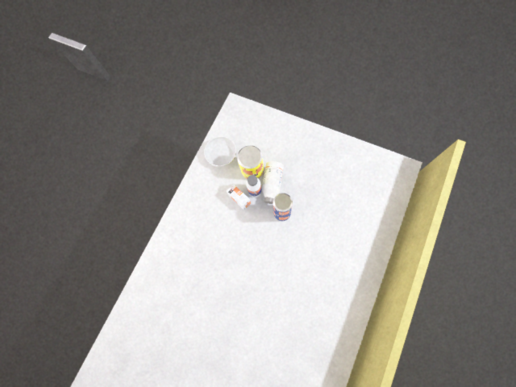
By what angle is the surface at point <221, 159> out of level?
0°
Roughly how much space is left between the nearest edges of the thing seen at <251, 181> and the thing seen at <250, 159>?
1.6 cm
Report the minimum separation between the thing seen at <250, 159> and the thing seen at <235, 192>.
4.7 cm
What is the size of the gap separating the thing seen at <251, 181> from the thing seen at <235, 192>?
1.6 cm
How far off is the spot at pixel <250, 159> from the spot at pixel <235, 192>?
11.4 cm
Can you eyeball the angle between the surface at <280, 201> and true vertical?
90°
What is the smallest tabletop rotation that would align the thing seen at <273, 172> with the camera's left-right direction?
81°
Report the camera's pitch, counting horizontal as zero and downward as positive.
73°
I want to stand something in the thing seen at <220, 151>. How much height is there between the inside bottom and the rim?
2.7 cm
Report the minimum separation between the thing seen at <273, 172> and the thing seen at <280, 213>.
1.0 cm
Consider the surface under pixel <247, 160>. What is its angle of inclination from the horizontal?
0°
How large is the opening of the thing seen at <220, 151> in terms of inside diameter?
10.1 cm
